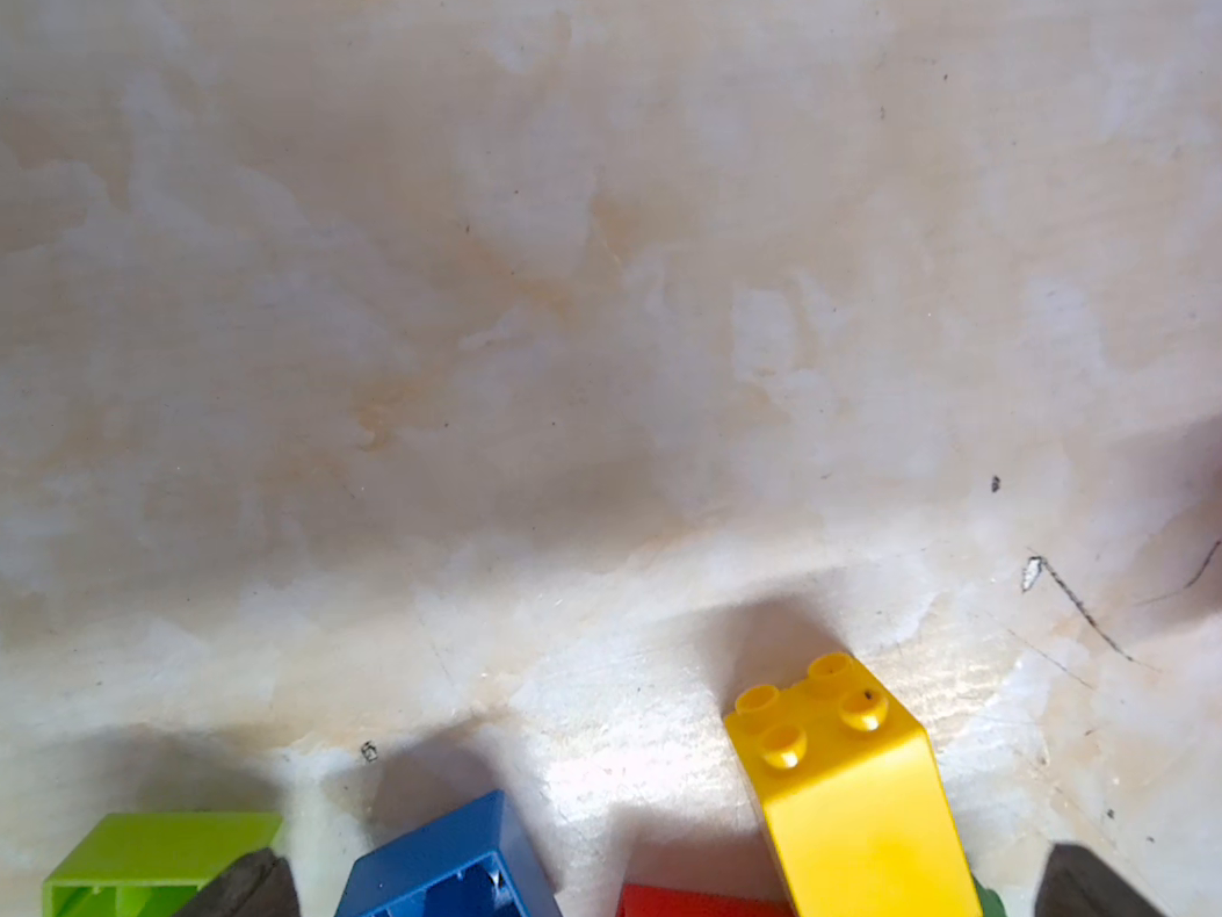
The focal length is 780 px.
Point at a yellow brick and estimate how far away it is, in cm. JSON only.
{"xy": [833, 746], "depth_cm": 14.0}
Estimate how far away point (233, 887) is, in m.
0.08
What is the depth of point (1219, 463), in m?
0.17
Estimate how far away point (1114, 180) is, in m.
0.16
